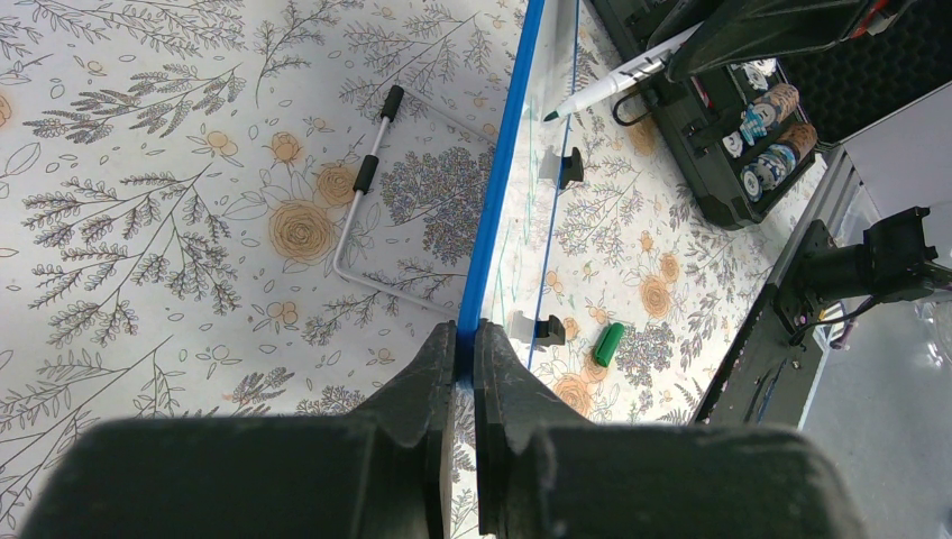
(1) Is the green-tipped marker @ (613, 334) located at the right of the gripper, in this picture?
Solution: yes
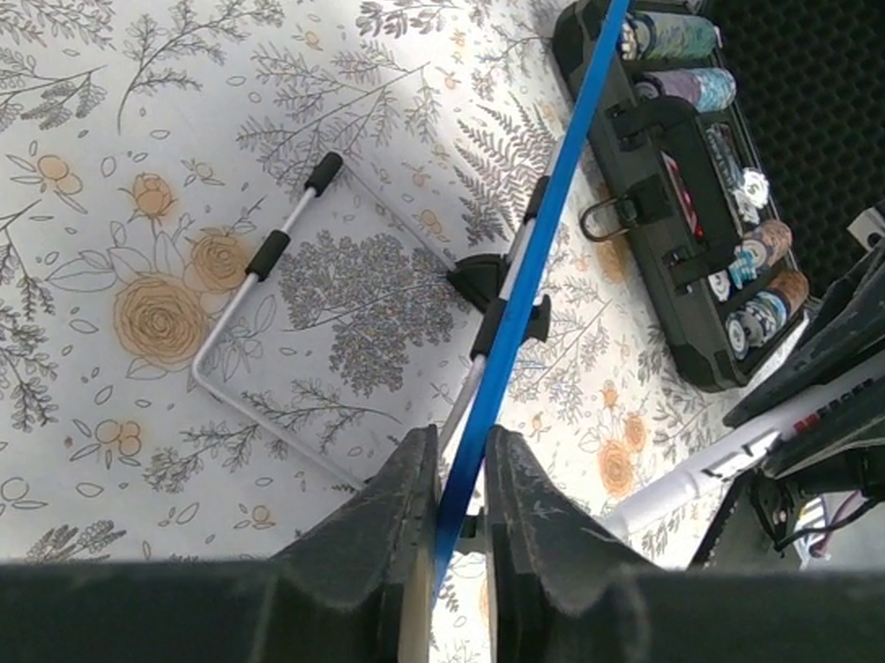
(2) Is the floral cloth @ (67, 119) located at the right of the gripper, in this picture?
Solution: no
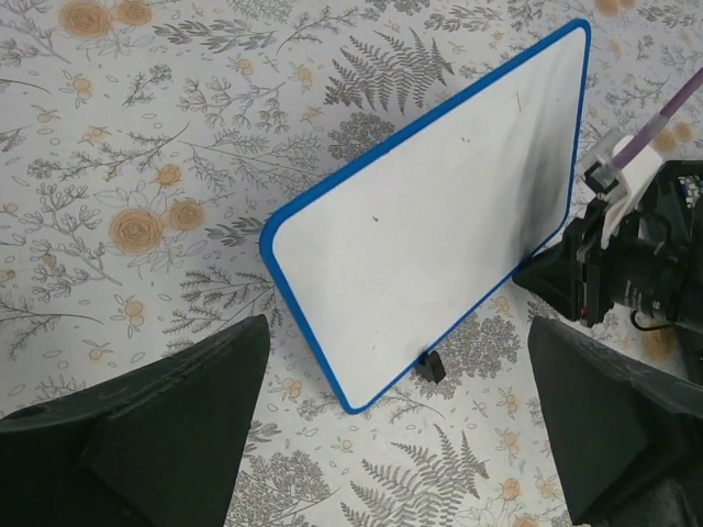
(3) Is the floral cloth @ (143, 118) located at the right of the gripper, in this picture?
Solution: no
